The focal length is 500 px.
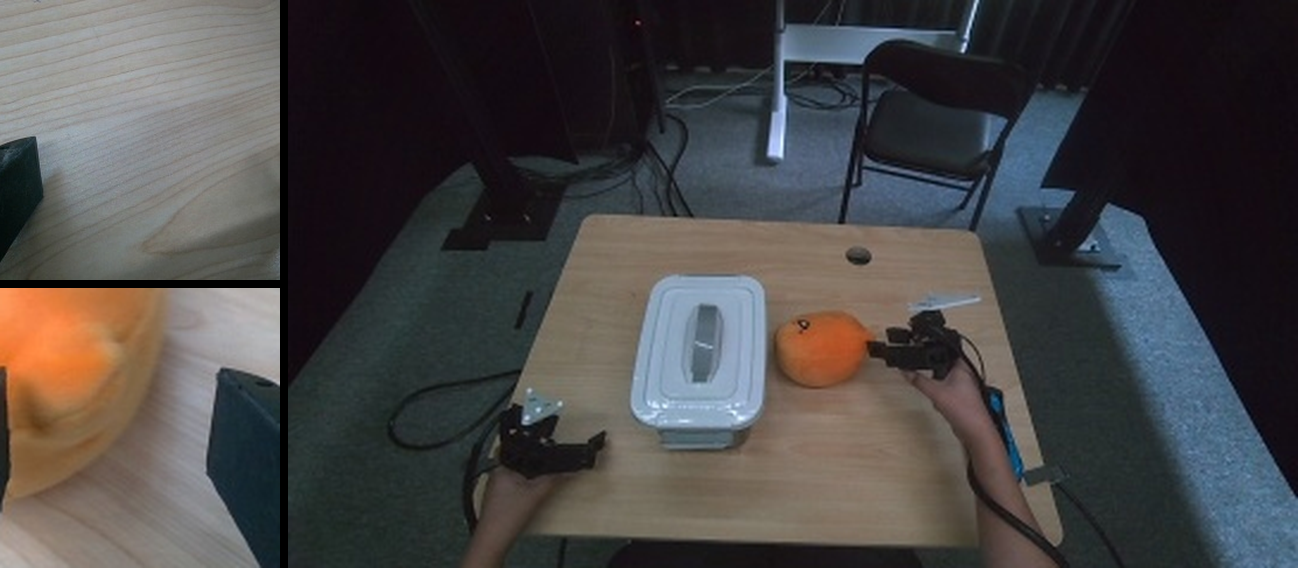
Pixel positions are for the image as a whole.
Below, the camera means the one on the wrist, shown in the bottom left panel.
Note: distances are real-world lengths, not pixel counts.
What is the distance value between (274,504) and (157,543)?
97mm

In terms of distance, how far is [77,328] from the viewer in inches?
5.57

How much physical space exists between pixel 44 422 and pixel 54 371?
16 mm

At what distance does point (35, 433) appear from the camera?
0.466ft

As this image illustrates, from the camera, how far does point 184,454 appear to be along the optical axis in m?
0.190

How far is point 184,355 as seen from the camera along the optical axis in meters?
0.208

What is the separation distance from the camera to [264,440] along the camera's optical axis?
87 mm

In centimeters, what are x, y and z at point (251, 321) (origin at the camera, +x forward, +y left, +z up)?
(21.3, -4.5, 4.5)

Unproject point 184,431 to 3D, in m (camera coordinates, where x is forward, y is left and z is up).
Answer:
(0.194, -0.016, -0.001)

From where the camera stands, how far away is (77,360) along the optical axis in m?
0.135

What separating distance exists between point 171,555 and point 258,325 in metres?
0.100

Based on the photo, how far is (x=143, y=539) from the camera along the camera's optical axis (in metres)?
0.177

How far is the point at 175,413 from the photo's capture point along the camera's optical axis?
0.647 feet

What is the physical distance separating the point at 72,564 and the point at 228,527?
5.4 centimetres

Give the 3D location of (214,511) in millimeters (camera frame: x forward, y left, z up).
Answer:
(180, -25, -28)

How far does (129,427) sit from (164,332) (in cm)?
4.2

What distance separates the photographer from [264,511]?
8.8 cm
